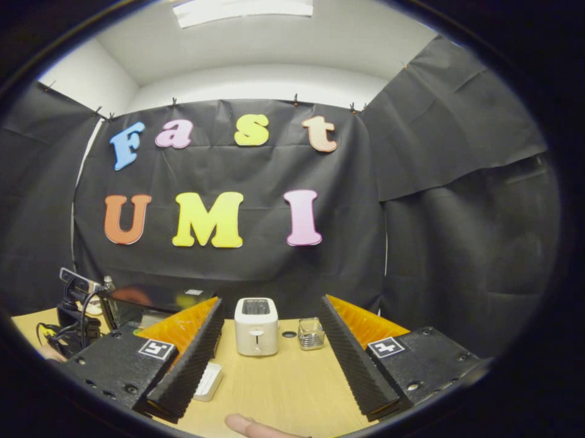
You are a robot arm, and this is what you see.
Q: How far back from the lens is the toaster near x=256, y=325?
A: 441 mm
Q: How far is the spot at x=239, y=112 from me, looking through this camera?
A: 1051 mm
Q: how far away is the toaster near x=256, y=325 from the spot at x=239, y=112
A: 1285 mm
Q: What's the range from the camera to the spot at x=220, y=87?
A: 1111 mm
Q: Work out how far the spot at x=200, y=100 is from the spot at x=178, y=100.
A: 166 mm
